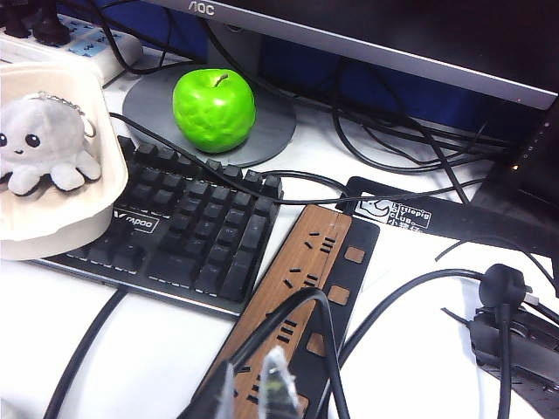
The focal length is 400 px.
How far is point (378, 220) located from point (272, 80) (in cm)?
26.4

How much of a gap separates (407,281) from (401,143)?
217 millimetres

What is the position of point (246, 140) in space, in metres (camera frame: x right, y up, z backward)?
(-0.042, 0.074, -0.438)

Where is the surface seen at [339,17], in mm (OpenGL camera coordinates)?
(46, 159, -332)

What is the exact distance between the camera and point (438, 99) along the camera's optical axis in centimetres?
52.8

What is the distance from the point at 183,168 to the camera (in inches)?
14.06

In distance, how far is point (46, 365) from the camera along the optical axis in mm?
261

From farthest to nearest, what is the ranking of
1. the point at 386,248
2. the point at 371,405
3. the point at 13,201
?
the point at 386,248 → the point at 13,201 → the point at 371,405

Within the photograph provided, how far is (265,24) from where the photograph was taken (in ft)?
1.142

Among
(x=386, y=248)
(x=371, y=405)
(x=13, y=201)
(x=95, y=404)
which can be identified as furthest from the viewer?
(x=386, y=248)

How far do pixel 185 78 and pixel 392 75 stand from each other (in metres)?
0.280

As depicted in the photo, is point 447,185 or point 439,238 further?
point 447,185

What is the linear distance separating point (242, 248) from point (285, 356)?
0.288 ft

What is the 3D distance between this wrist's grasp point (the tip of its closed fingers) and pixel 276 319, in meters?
0.094

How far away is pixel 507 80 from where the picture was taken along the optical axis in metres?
0.328

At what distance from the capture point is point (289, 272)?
30.3 cm

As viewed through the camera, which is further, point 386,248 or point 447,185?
point 447,185

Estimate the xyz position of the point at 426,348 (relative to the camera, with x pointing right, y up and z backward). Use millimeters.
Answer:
(110, -108, -308)

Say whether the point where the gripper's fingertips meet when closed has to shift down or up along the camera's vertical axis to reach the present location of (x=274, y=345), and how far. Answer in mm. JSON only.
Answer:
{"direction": "down", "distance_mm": 53}

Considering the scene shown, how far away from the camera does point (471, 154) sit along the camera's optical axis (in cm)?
49.3

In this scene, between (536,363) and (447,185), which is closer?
(536,363)

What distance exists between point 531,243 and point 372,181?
0.543 feet

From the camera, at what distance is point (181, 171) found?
358 millimetres

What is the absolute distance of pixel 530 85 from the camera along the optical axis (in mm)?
328

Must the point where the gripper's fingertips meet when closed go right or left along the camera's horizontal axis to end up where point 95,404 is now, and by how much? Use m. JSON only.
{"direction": "left", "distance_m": 0.110}

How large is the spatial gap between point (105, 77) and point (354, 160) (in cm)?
31.3

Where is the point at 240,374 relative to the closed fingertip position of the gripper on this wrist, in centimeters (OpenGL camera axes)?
(-1.8, -6.5, -15.0)
